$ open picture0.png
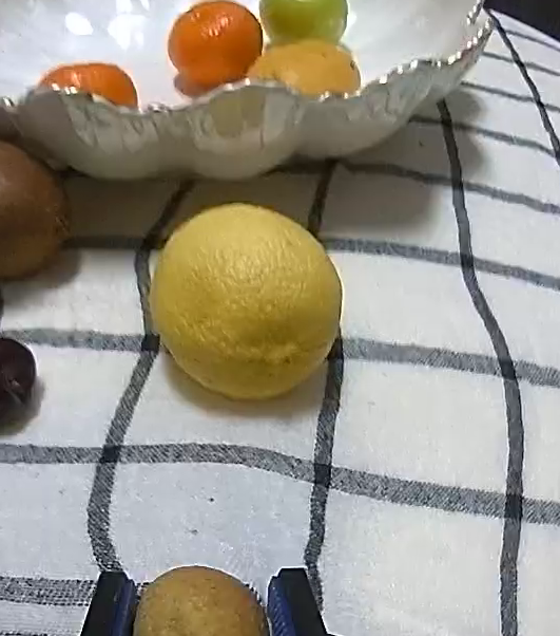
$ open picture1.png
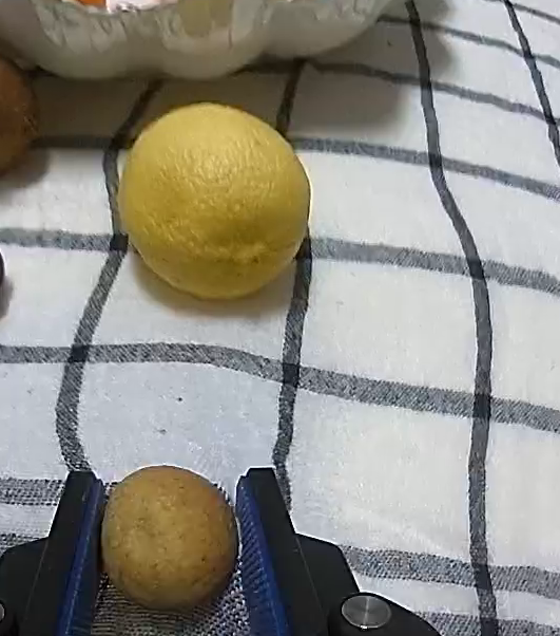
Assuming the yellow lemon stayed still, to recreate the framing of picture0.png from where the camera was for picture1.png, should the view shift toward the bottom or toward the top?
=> toward the top
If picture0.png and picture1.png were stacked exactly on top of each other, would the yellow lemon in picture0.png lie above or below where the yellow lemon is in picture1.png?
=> below
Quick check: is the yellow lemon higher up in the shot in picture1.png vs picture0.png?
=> yes
